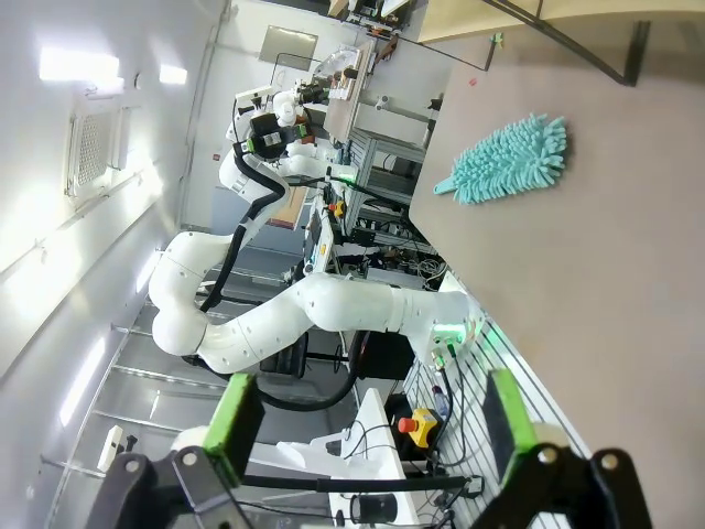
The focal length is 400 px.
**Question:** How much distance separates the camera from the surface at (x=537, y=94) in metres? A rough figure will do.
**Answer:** Approximately 0.6m

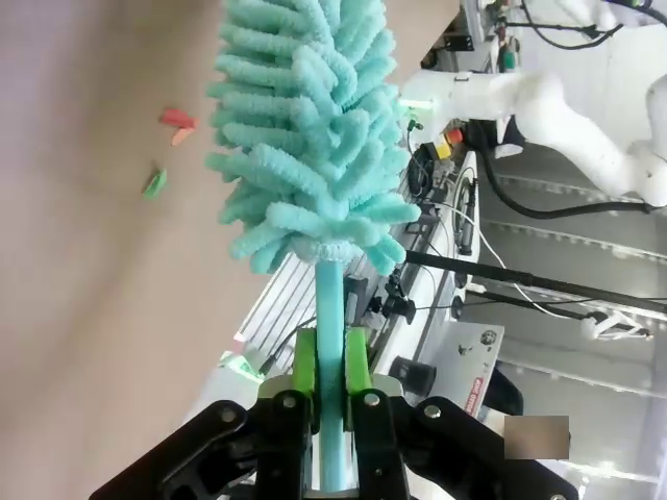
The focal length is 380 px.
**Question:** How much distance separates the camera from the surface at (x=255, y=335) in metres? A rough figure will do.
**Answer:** Approximately 0.6m

